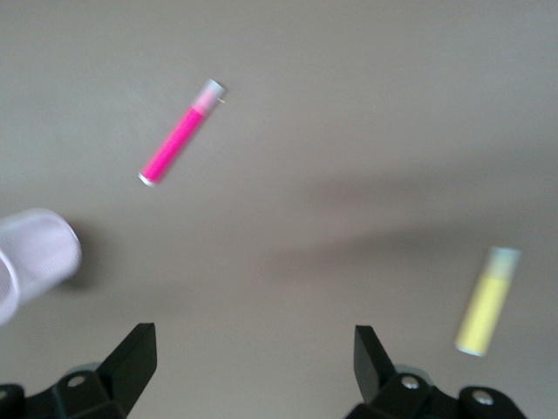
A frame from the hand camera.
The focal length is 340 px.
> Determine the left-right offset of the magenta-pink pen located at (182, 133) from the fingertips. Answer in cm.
Roughly 9.3 centimeters left.
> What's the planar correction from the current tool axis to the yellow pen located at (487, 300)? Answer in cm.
The gripper should go 25.2 centimeters right and 7.0 centimeters down.
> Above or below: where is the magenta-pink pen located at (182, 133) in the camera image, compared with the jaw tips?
The magenta-pink pen located at (182, 133) appears above the jaw tips in the camera image.
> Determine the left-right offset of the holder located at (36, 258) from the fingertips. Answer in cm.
Roughly 23.1 centimeters left.
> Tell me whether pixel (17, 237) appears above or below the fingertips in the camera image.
Pixel (17, 237) appears above the fingertips in the camera image.
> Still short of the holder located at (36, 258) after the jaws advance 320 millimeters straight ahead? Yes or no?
no
